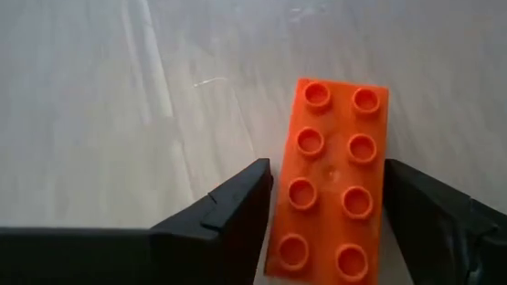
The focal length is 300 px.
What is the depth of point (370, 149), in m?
0.085
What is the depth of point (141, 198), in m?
0.095
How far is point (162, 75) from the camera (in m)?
0.109
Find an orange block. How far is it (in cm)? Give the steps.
Position in the image: (328, 210)
Edge pixels: (280, 178), (382, 188)
Apparent size = sqrt((382 - 280)^2 + (188 - 178)^2) = 102 px
Physical size ≈ 2.8 cm
Depth = focal length * physical size / apparent size = 300 * 2.8 / 102 = 8.2 cm
